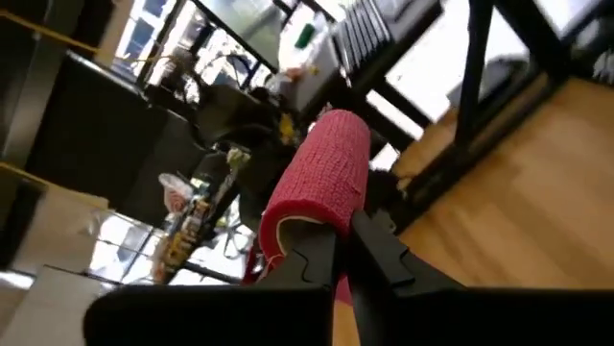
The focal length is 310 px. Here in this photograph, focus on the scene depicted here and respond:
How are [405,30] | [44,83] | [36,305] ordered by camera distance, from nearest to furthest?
[405,30] < [44,83] < [36,305]

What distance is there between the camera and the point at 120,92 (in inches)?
115.97

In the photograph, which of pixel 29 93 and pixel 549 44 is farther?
pixel 29 93

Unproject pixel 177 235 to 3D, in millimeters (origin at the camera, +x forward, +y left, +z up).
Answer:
(2292, 978, -442)

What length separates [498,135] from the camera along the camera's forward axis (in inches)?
22.67

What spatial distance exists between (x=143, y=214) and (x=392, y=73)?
3495 mm

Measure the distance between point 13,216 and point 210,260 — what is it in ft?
7.395

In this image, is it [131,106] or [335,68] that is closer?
[335,68]

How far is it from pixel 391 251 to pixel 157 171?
3.659 meters

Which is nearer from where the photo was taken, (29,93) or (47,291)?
(29,93)

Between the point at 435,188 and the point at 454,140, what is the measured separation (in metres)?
0.111

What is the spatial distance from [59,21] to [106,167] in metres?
1.393

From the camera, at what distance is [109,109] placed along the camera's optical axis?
9.837 feet

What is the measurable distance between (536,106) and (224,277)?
317.1 centimetres

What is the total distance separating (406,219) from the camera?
662 millimetres

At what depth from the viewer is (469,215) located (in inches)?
21.91

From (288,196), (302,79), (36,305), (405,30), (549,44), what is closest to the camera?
(288,196)

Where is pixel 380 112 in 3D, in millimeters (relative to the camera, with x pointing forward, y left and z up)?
(935, -213, 191)

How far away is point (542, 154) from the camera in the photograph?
50.1 cm

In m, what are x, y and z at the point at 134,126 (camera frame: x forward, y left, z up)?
(3.097, 1.759, 0.501)

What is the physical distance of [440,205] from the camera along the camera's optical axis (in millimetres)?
619

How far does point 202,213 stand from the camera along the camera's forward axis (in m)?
2.322

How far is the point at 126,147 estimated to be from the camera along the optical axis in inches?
125.41
